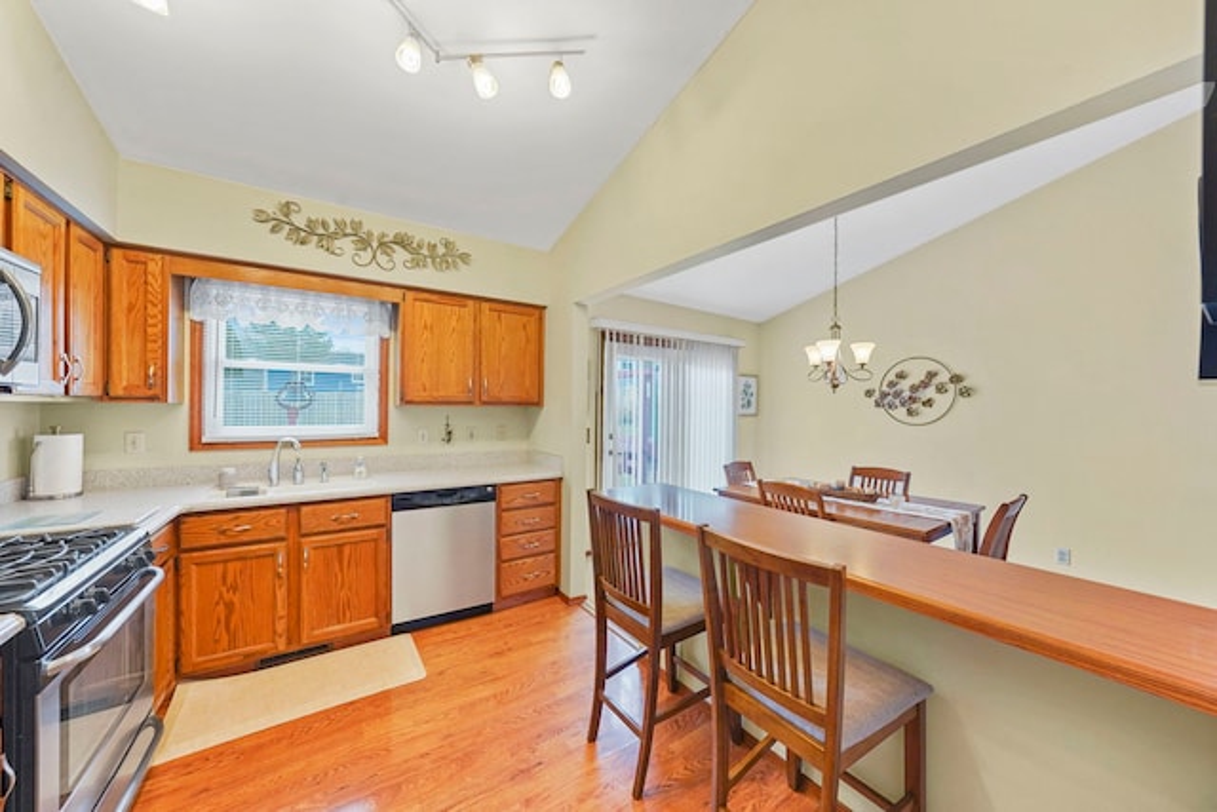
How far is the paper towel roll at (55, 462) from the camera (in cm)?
213.7
